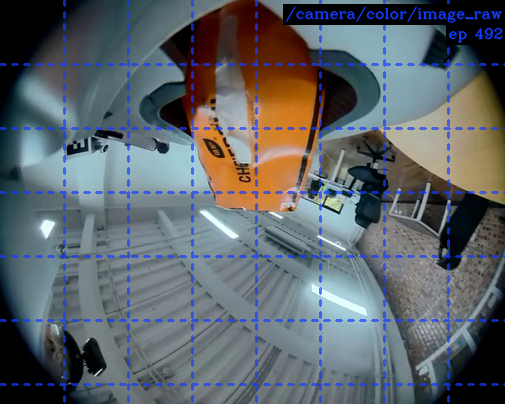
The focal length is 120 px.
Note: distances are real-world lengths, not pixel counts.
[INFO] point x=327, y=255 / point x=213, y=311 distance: 3.84 metres
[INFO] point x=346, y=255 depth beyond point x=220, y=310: 2.65 metres
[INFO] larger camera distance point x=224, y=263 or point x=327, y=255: Point x=327, y=255
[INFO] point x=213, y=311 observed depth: 1.29 metres
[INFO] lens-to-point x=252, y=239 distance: 3.19 metres
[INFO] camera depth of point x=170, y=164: 2.59 metres
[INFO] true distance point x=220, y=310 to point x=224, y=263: 1.00 metres
